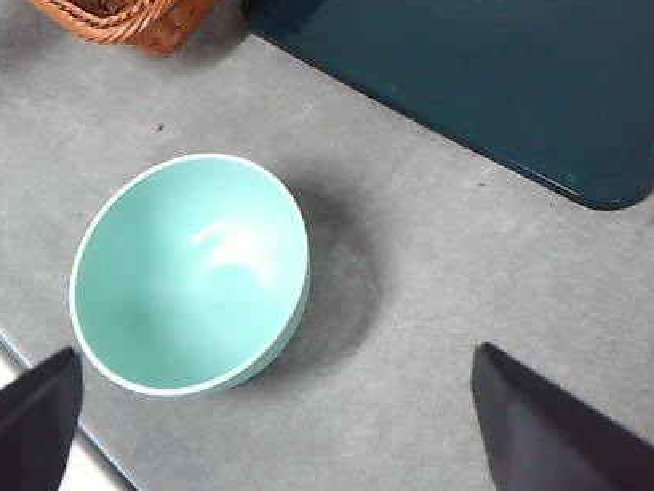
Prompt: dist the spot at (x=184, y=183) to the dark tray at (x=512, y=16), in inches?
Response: 8.0 in.

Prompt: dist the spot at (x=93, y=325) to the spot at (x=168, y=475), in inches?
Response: 3.3 in.

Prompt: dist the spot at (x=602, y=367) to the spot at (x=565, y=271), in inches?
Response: 1.8 in.

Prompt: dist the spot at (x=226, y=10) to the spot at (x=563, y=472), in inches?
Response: 16.7 in.

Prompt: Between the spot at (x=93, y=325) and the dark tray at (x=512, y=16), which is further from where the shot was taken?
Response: The dark tray at (x=512, y=16).

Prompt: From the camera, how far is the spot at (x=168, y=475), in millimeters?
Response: 359 mm.

